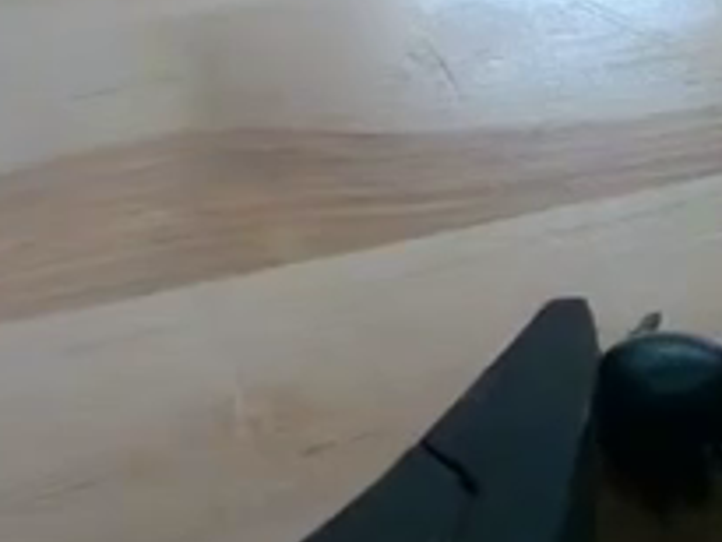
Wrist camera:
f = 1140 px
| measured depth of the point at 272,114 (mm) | 137 |
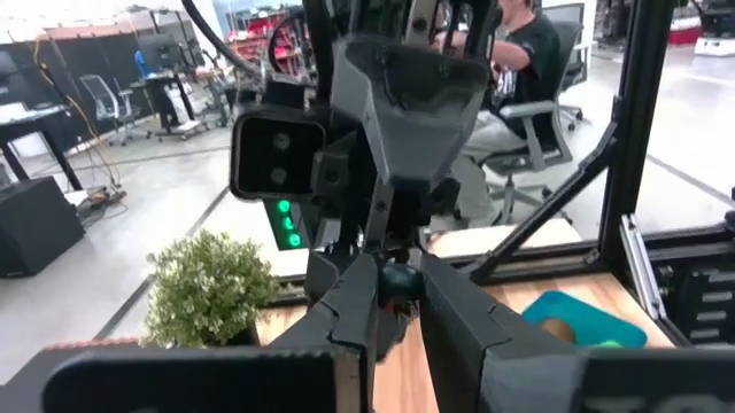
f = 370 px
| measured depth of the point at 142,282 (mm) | 2404 |
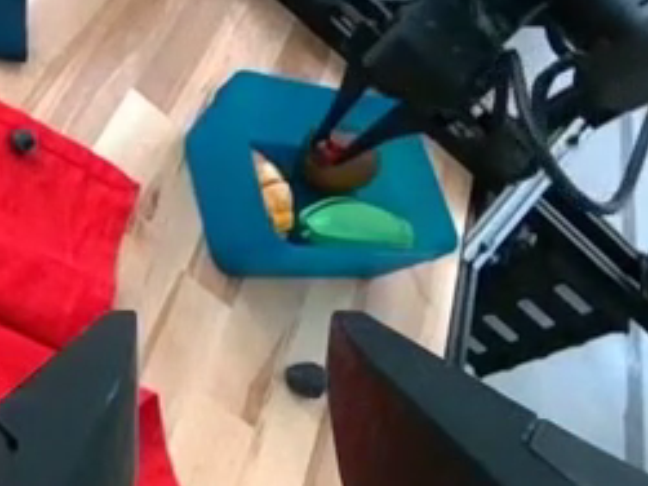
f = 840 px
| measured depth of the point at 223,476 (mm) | 488 |
